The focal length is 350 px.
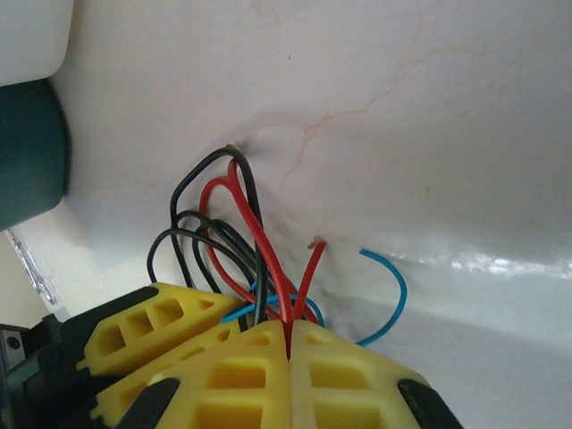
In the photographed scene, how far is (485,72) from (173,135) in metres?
0.13

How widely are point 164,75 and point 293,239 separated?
9.1 centimetres

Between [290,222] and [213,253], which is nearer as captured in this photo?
[290,222]

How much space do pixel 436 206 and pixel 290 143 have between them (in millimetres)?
53

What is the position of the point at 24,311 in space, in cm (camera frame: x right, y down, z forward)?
(-49.9, 18.6, 66.7)

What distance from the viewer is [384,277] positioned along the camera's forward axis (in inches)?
4.78

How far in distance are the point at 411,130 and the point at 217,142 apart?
8.3cm

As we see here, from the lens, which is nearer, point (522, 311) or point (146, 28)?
point (522, 311)

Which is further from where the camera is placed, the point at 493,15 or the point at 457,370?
the point at 457,370

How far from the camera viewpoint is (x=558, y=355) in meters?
0.10

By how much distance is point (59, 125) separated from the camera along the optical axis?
0.774 ft

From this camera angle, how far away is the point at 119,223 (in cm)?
25.6

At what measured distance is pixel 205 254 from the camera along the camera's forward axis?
0.19 meters

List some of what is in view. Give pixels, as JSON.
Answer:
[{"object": "red wire", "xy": [269, 259]}]

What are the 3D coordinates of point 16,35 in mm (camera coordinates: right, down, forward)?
(-117, -79, 153)

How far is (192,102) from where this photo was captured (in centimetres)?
14.8

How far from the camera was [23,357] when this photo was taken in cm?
14.5

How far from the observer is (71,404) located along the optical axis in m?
0.13
